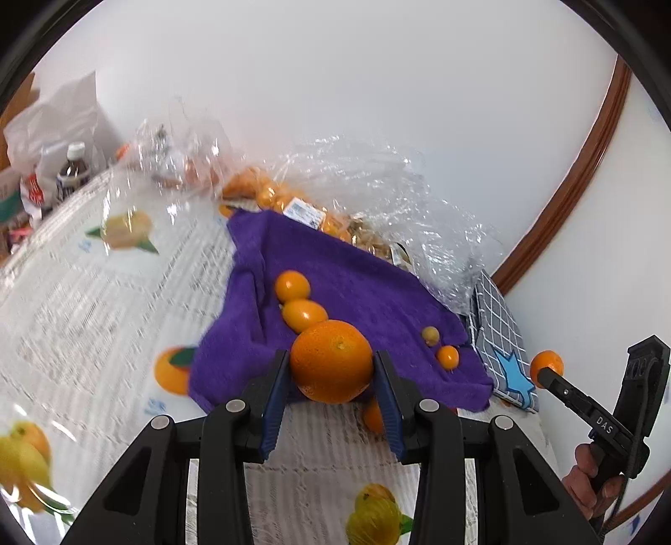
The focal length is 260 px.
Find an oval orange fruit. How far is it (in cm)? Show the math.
Pixel: (292, 286)
Endpoints: (274, 288), (308, 282)
Size in the image = sqrt((308 - 274)**2 + (288 - 282)**2) = 35 px
Real size ~ 3.3 cm
Distance from the camera = focal length * real size / size in the image = 260 * 3.3 / 35 = 24.5 cm
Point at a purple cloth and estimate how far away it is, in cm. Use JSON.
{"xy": [362, 290], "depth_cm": 35.4}
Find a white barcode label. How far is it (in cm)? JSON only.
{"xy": [299, 211], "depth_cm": 38.5}
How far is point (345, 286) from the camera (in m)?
0.339
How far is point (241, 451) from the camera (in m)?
0.064
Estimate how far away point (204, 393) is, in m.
0.140
